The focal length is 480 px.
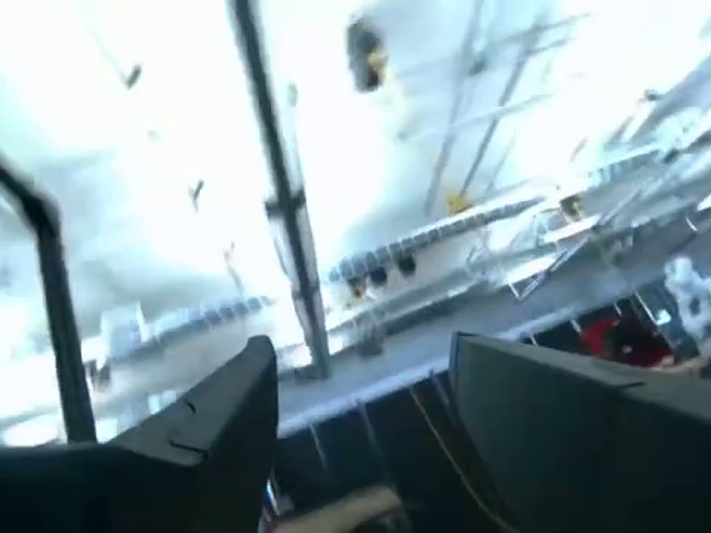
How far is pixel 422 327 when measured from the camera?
16.722 feet

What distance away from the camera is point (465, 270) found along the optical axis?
4.690 meters

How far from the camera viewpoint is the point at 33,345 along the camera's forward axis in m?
3.417

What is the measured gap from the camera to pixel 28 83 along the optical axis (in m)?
1.968

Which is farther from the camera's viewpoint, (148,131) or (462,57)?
(462,57)

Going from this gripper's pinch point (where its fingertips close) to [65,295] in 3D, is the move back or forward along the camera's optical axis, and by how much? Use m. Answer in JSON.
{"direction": "forward", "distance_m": 0.731}

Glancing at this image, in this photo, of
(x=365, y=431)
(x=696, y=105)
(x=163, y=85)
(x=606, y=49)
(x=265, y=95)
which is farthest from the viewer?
(x=365, y=431)

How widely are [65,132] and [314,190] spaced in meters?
1.430

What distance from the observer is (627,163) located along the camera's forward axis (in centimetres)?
405.2

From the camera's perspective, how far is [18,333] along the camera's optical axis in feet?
10.796

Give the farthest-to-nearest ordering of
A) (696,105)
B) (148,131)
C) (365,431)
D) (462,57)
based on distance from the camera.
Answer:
(365,431), (696,105), (462,57), (148,131)

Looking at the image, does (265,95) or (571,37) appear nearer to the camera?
(265,95)

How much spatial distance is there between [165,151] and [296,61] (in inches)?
34.44

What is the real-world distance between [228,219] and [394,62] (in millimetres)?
1469

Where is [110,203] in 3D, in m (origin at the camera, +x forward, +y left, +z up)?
(2.732, 1.457, 0.374)

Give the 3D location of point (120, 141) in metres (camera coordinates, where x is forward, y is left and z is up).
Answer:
(2.377, 1.213, 0.645)

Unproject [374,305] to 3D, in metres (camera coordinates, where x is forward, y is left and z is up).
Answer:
(4.490, -0.161, -0.366)

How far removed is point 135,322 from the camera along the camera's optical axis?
12.428ft

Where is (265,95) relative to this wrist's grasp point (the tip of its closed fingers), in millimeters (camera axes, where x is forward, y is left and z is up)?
(1608, 330, 640)

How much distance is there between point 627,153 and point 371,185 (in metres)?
2.218

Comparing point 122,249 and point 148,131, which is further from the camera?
point 122,249

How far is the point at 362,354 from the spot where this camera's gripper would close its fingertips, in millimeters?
4965

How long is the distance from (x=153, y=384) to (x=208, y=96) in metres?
3.094

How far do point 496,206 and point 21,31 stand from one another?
330.6cm

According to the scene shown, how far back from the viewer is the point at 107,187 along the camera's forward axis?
261.8cm

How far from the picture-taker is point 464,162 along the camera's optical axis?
3407 mm

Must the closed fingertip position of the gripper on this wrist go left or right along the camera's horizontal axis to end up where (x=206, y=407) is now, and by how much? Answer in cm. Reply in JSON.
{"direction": "left", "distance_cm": 2.4}
